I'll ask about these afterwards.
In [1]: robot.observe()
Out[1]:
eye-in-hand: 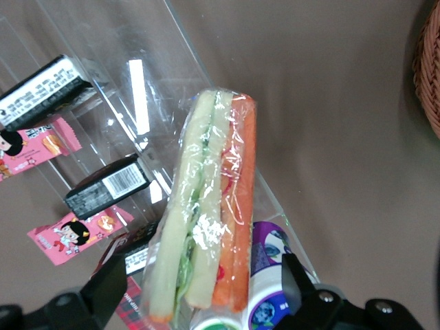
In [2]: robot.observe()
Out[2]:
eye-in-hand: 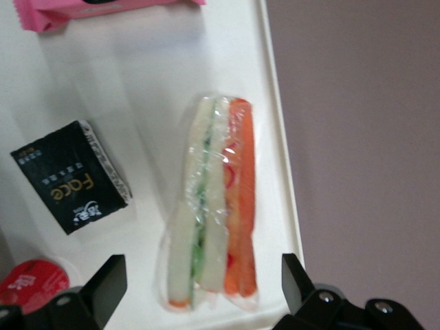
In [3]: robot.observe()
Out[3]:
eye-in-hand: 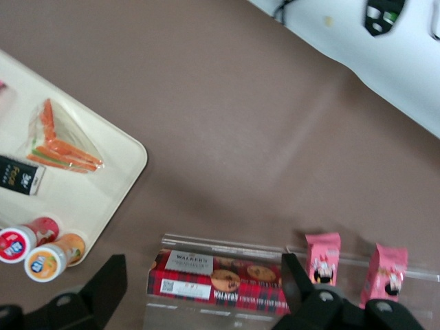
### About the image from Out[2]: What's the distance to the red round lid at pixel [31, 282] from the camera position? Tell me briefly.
About 20.4 cm from the camera.

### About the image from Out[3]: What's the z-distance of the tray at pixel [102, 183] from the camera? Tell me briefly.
About 48.6 cm.

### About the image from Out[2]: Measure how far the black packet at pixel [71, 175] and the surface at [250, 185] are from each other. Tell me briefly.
About 12.9 cm.

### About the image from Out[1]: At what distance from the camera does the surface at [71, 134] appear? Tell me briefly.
Close to 29.4 cm.

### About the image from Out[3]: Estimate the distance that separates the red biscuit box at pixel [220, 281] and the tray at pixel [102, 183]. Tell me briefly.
roughly 27.6 cm

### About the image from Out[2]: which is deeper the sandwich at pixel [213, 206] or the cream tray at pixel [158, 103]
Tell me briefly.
Looks like the cream tray.

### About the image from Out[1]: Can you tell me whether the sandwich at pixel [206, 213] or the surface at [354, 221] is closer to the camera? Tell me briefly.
That's the sandwich at pixel [206, 213].

